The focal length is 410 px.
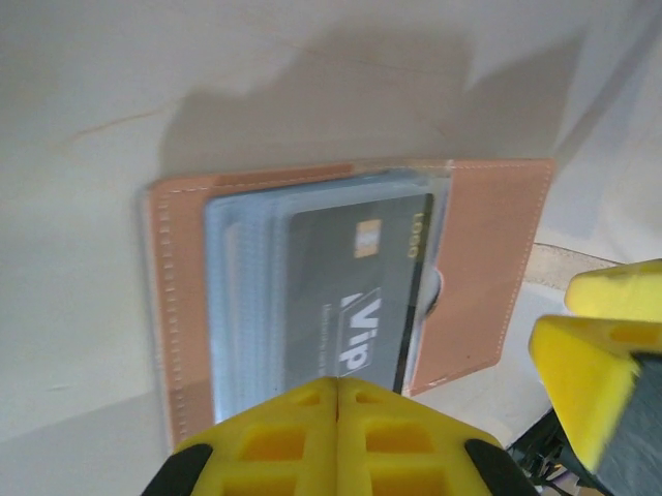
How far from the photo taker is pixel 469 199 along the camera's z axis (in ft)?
0.499

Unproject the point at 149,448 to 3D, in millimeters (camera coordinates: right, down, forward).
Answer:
(-51, 56, 113)

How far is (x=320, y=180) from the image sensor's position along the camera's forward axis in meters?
0.116

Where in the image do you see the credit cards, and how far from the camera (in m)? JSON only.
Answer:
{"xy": [352, 279], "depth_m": 0.120}

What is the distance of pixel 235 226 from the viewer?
0.303 feet

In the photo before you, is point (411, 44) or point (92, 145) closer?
point (92, 145)

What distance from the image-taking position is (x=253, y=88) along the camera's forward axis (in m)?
0.096

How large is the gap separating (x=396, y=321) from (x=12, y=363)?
107 mm

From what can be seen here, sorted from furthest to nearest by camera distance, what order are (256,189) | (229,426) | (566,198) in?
(566,198), (256,189), (229,426)

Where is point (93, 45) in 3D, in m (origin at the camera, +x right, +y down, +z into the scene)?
(-0.044, -0.037, 0.074)

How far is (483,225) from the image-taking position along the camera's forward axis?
0.532ft

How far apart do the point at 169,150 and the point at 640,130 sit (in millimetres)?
312

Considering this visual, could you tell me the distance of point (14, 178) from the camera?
74mm

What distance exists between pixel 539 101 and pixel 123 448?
0.201 metres

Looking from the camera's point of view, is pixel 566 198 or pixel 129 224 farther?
pixel 566 198

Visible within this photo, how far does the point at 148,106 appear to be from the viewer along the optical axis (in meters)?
0.083

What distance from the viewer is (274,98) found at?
100mm

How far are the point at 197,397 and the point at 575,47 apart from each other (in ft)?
0.686
